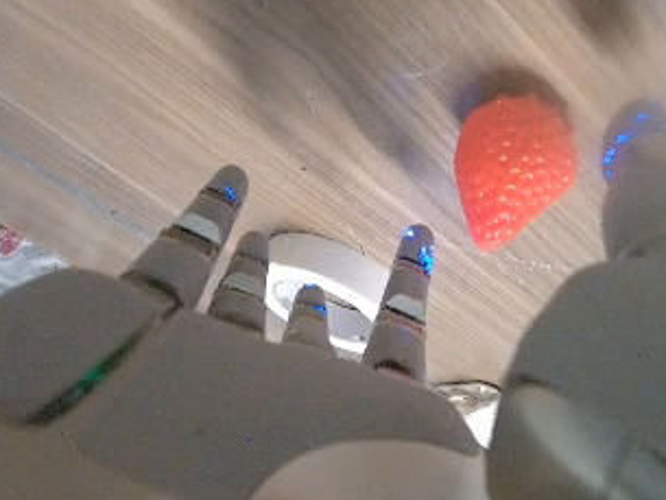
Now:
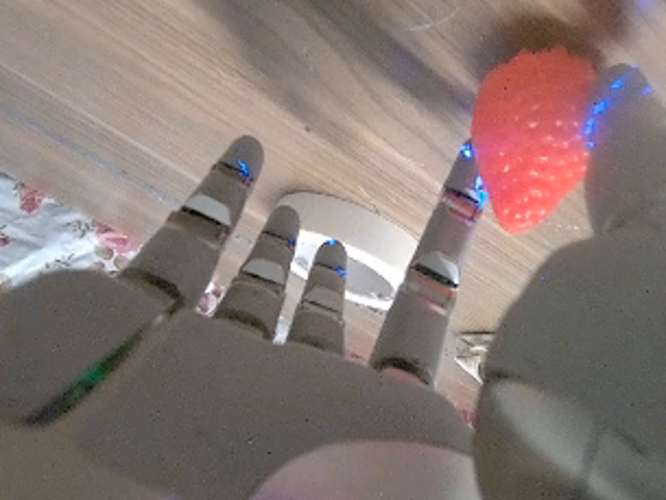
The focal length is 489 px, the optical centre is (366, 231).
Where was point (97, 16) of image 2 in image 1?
[116, 57]
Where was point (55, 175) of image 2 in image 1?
[39, 216]
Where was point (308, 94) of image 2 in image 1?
[308, 135]
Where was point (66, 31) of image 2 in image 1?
[83, 70]
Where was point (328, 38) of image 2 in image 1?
[331, 82]
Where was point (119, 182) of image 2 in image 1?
[106, 223]
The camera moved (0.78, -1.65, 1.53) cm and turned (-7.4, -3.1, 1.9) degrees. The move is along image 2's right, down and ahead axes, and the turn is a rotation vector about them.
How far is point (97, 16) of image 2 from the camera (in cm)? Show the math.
Match in image 1: (116, 57)
Lens distortion: small, but non-square pixels can throw off triangulation
Estimated depth ≈ 21.7 cm
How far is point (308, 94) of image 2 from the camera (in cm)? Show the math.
Match in image 1: (308, 135)
Lens distortion: small, but non-square pixels can throw off triangulation
Estimated depth ≈ 20.8 cm
